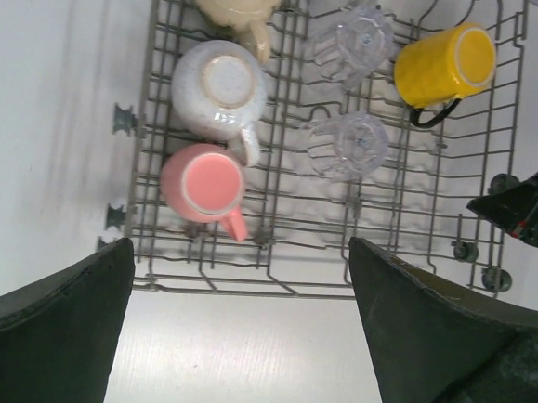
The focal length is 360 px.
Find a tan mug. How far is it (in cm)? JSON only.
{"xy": [238, 4], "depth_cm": 36.5}
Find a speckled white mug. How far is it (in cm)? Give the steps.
Location: (219, 95)
Edges: (171, 95), (264, 107)
Size in the image = sqrt((264 - 171)**2 + (107 - 95)**2) = 94 px
True size ~ 9.1 cm
Distance from the camera = focal length * true size / size in the image = 360 * 9.1 / 94 = 34.9 cm
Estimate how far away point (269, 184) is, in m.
0.45
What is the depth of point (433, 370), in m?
0.08
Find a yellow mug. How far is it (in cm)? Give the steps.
Location: (449, 66)
Edges: (433, 35), (459, 100)
Size in the image = sqrt((459 - 433)**2 + (100 - 35)**2) = 70 px
True size ~ 8.6 cm
Distance from the camera = focal length * true size / size in the image = 360 * 8.6 / 70 = 44.2 cm
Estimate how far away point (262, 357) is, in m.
0.46
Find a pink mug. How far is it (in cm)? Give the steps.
Location: (203, 183)
Edges: (164, 166), (241, 199)
Size in the image = sqrt((241 - 164)**2 + (199 - 166)**2) = 84 px
True size ~ 8.1 cm
Distance from the camera = focal length * true size / size in the image = 360 * 8.1 / 84 = 34.7 cm
